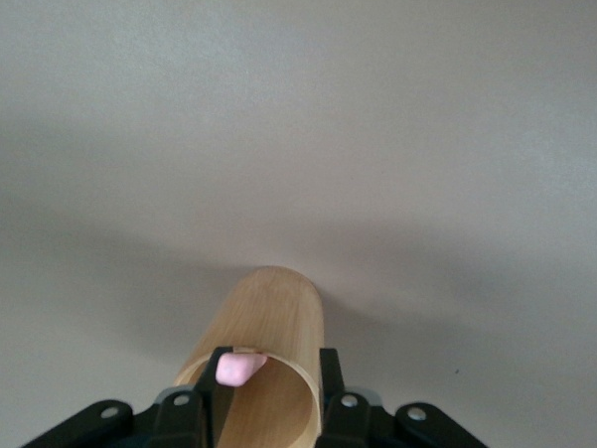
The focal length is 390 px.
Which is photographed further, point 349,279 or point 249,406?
point 349,279

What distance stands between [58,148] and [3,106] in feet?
0.16

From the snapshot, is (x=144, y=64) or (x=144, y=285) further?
(x=144, y=285)

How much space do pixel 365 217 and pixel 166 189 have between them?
15.4cm

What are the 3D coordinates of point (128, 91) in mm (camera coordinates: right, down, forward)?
(-124, -97, 283)

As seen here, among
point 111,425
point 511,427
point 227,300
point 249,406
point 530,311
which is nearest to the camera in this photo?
point 111,425

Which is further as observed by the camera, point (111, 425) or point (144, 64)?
point (144, 64)

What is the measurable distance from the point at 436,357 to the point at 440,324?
1.18 inches

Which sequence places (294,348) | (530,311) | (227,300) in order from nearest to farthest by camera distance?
(294,348) → (227,300) → (530,311)

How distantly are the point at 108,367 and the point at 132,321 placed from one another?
5.2cm

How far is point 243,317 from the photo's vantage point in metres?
0.23

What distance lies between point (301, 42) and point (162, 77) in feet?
0.34

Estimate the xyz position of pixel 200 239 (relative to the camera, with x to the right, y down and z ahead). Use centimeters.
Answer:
(-7.8, 1.3, 30.5)

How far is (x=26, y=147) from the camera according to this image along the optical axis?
0.974 ft

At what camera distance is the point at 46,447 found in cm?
9.5

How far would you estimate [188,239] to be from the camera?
306mm

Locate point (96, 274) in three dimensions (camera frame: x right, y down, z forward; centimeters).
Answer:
(-16.7, 4.2, 31.7)

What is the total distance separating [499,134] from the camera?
273 millimetres

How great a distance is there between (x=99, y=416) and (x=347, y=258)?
8.61 inches

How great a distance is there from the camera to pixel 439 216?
0.29 m

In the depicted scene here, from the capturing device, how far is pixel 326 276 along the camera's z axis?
1.002 ft

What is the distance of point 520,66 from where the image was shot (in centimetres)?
26.2

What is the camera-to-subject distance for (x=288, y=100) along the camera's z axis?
0.911ft
